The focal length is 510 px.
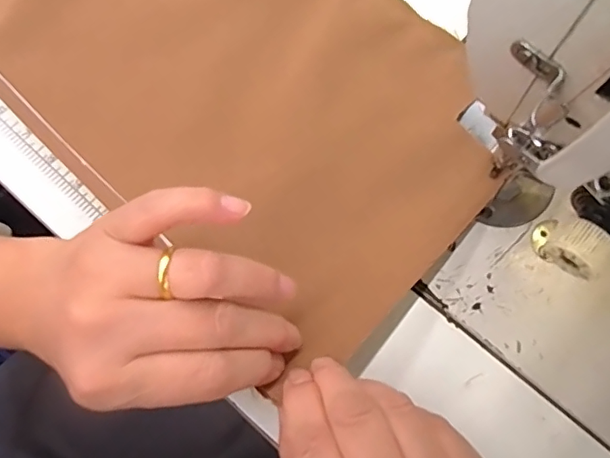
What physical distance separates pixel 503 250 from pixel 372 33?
16.0cm

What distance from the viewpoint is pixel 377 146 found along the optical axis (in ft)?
0.993

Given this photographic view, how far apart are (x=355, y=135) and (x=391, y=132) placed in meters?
0.022

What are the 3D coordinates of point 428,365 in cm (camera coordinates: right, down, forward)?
(6.7, 7.4, 28.1)

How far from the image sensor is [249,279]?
0.702 feet

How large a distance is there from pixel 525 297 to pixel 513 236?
35mm

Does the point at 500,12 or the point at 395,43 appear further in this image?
the point at 395,43

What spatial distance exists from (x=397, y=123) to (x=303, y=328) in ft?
0.445

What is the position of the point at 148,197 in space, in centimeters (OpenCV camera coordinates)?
(-6.1, -1.2, 20.1)

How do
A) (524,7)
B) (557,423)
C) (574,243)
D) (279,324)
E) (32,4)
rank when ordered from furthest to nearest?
(32,4) > (557,423) > (279,324) > (574,243) > (524,7)

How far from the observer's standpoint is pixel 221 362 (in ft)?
0.670

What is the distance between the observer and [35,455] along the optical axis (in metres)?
0.361

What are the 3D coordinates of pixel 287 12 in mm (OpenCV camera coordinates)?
(-11, -143, 331)

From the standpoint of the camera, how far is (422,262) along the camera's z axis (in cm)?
27.6

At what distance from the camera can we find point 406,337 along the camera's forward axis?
0.284 m

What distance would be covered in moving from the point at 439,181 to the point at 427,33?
0.347 ft

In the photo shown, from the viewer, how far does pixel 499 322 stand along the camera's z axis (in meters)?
0.283

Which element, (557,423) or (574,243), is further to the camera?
(557,423)

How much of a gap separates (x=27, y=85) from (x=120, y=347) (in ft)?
0.694

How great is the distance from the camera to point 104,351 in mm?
194

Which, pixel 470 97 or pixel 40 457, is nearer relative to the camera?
pixel 470 97

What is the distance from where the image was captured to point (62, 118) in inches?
12.19

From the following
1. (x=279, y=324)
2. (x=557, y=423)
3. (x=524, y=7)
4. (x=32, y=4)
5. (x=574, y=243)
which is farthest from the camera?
(x=32, y=4)
